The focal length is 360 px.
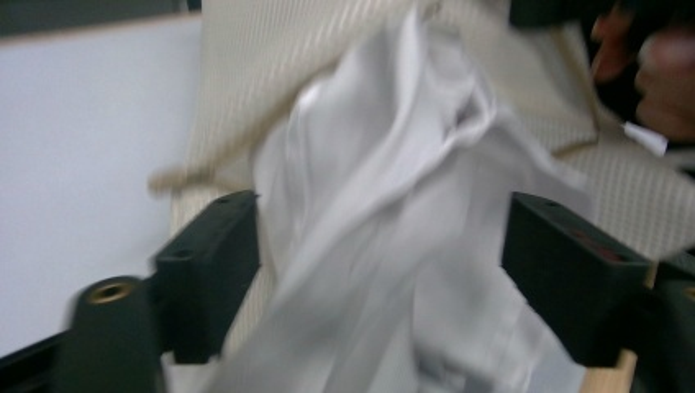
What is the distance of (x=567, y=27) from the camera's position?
0.155 m

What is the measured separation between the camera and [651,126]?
191 millimetres

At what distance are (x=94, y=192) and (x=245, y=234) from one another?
0.180 m

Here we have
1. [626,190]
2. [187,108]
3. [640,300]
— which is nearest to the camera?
[640,300]

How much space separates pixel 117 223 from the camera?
19.8cm

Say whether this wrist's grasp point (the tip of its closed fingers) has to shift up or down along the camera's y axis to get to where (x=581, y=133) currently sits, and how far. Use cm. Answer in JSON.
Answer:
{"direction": "up", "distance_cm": 4.3}

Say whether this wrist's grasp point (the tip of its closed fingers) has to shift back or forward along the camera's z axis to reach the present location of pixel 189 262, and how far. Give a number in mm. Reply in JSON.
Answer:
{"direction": "back", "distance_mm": 47}

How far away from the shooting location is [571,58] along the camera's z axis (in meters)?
0.167

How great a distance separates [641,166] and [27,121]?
0.398 metres

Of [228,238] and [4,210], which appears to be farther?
[4,210]

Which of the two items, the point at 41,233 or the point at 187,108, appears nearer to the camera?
the point at 41,233

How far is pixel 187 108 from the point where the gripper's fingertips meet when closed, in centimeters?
23.7

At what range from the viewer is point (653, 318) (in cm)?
6.0

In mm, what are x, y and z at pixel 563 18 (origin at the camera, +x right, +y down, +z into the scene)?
(92, -76, 151)

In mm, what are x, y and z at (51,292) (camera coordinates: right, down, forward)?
(-139, 45, 165)

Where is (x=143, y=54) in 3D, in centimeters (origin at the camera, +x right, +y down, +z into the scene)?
(-20.5, -14.3, 35.5)

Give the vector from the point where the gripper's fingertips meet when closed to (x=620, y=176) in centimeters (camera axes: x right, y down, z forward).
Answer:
(13.8, -1.9, 7.7)

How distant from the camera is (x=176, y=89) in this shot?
0.309 m

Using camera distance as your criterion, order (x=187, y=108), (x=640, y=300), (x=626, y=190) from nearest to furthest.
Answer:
(x=640, y=300) → (x=626, y=190) → (x=187, y=108)

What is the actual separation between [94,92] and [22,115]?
0.052 metres

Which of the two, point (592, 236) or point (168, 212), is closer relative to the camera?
point (592, 236)

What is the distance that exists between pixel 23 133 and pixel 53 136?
20 mm

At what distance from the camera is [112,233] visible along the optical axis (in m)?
0.193

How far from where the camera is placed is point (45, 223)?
0.193 metres

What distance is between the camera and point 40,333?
0.151m

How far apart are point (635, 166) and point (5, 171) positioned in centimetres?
36.7

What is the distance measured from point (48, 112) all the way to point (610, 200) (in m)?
0.382
